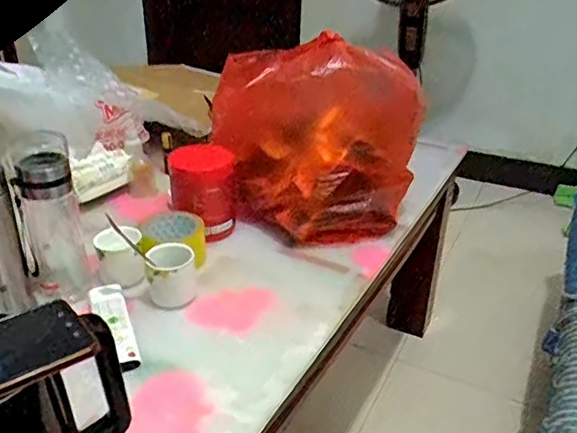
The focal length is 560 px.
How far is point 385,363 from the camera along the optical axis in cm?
139.8

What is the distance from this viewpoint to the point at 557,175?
2.154 metres

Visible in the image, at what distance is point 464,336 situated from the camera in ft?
4.696

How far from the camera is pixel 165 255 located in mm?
761

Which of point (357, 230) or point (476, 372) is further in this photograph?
point (476, 372)

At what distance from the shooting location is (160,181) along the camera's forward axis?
1068 millimetres

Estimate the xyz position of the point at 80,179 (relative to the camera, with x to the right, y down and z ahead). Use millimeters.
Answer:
(-358, -64, 967)

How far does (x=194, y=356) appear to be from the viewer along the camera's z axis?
0.691 metres

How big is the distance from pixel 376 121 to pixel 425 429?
85.7cm

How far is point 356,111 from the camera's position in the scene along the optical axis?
100.5 centimetres

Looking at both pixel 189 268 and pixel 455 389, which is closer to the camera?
pixel 189 268

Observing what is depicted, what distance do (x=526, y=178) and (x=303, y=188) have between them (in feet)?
5.317

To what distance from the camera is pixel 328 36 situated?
3.026ft

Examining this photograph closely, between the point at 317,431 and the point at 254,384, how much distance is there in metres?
0.880

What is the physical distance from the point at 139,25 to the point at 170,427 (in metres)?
2.472

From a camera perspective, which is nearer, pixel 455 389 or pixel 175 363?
pixel 175 363

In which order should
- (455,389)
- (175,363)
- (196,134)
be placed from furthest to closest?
1. (455,389)
2. (196,134)
3. (175,363)

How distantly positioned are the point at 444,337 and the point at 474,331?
78 millimetres

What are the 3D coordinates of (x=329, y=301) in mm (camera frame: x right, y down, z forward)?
(60, 123, 814)

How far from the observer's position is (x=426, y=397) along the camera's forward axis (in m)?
1.389

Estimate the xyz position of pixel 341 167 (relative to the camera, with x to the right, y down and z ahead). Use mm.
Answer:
(81, -76, 862)

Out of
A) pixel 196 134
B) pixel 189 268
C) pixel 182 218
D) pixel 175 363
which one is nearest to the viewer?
pixel 175 363

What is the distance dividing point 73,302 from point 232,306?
0.740 feet
